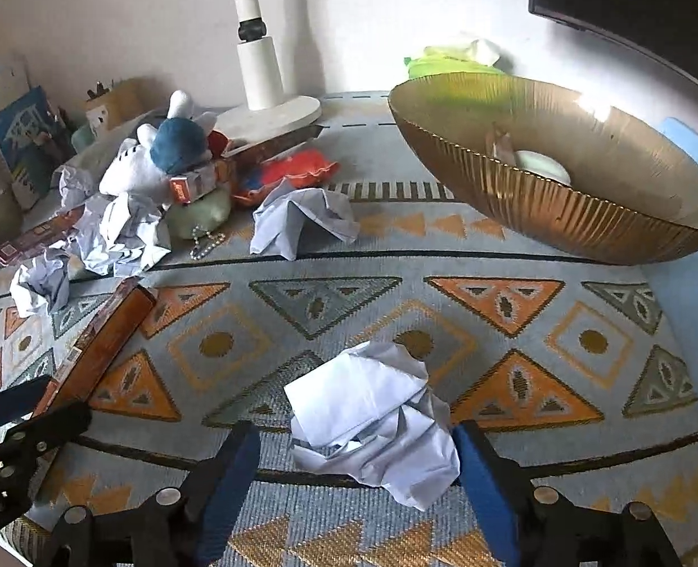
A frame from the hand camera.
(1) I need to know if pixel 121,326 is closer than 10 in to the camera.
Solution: yep
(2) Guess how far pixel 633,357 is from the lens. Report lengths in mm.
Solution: 134 mm
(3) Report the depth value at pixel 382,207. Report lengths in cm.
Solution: 23.4 cm
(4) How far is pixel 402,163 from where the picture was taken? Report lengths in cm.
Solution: 28.1 cm
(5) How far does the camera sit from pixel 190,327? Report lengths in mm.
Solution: 175 mm
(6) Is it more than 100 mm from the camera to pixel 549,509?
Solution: nope
